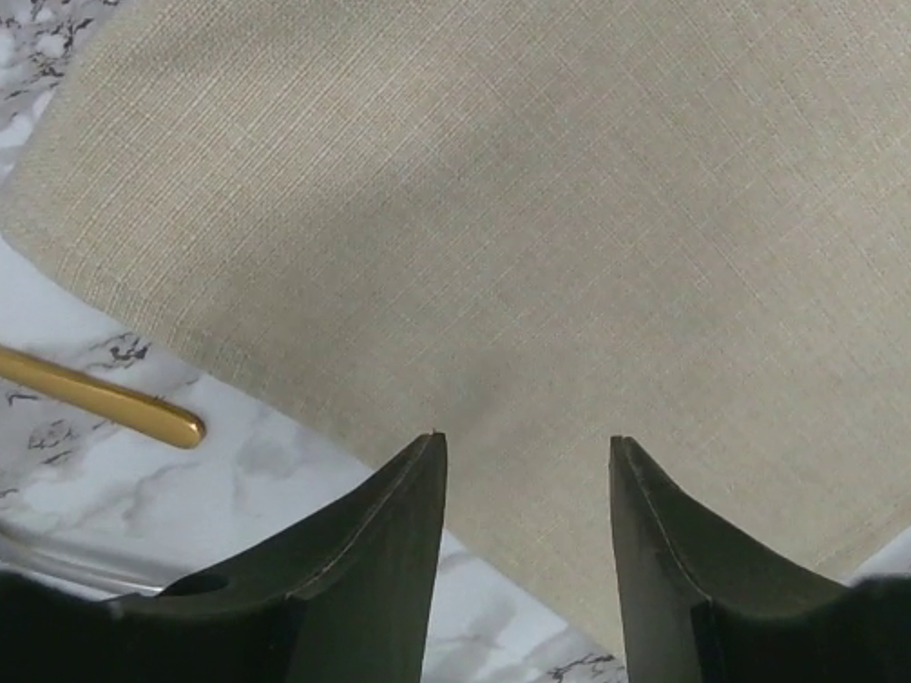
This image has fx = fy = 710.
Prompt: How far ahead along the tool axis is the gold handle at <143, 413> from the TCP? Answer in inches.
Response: 1.2 in

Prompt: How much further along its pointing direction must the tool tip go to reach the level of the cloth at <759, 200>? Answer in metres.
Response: 0.066 m

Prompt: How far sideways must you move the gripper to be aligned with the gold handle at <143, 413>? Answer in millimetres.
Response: 106 mm left

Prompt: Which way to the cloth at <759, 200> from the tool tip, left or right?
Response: right

